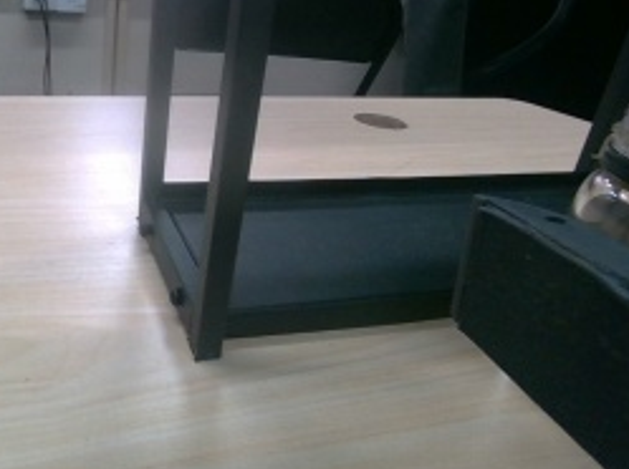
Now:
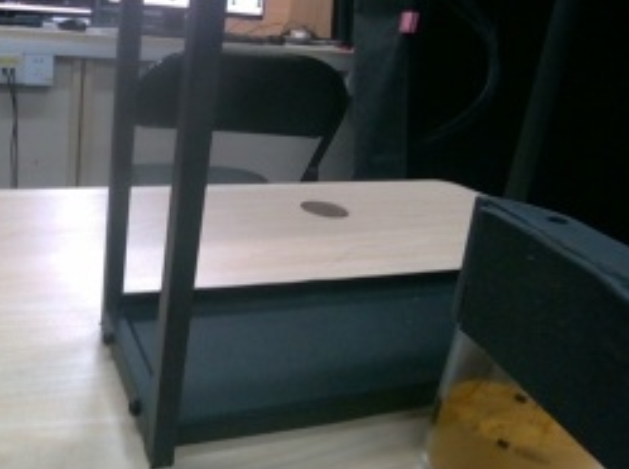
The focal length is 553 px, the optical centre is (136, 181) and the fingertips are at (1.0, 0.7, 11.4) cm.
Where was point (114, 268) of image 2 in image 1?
[154, 162]
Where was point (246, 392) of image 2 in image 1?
[303, 285]
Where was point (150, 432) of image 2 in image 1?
[195, 322]
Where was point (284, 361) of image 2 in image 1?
[345, 258]
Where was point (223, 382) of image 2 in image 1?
[278, 274]
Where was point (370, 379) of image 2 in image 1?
[442, 279]
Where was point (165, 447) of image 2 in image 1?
[212, 338]
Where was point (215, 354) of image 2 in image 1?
[269, 247]
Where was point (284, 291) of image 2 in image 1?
[344, 189]
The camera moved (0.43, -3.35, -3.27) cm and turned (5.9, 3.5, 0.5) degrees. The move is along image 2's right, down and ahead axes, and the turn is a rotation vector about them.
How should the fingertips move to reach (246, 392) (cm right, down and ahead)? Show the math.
Match in image 1: (303, 285)
Lens distortion: small
Without the rotation = (303, 285) rotated by (-5.9, -3.5, -0.5) degrees = (272, 342)
Disparity in y = 342 - 392 = -50 px
Pixels from centre = 342 - 181 = 161 px
Depth = (focal length * move down - pixels from centre * move ahead) / disparity = (553 * (-3.35) - 161 * (-3.27)) / (-50) = (-1852.55 - (-526.47)) / (-50) = -1326.08 / (-50) = 26.5 cm
Right of the camera = (x - centre x) * depth / focal length = (246 - 136) * 26.5 / 553 = 5.3 cm
Down from the camera = (y - centre y) * depth / focal length = (392 - 181) * 26.5 / 553 = 10.1 cm
From the fingertips = (right, down, depth) - fingertips = (5.3, 10.1, 26.5) - (1.0, 0.7, 11.4) = (4.3, 9.4, 15.1) cm
If I closed now, would that point be between the fingertips? no
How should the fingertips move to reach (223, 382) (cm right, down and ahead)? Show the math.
Match in image 1: (278, 274)
Lens distortion: small
Without the rotation = (278, 274) rotated by (-5.9, -3.5, -0.5) degrees = (246, 331)
Disparity in y = 331 - 382 = -51 px
Pixels from centre = 331 - 181 = 150 px
Depth = (focal length * move down - pixels from centre * move ahead) / disparity = (553 * (-3.35) - 150 * (-3.27)) / (-51) = (-1852.55 - (-490.5)) / (-51) = -1362.05 / (-51) = 26.7 cm
Right of the camera = (x - centre x) * depth / focal length = (223 - 136) * 26.7 / 553 = 4.2 cm
Down from the camera = (y - centre y) * depth / focal length = (382 - 181) * 26.7 / 553 = 9.7 cm
From the fingertips = (right, down, depth) - fingertips = (4.2, 9.7, 26.7) - (1.0, 0.7, 11.4) = (3.2, 9.0, 15.3) cm
If I closed now, would that point be between the fingertips? no
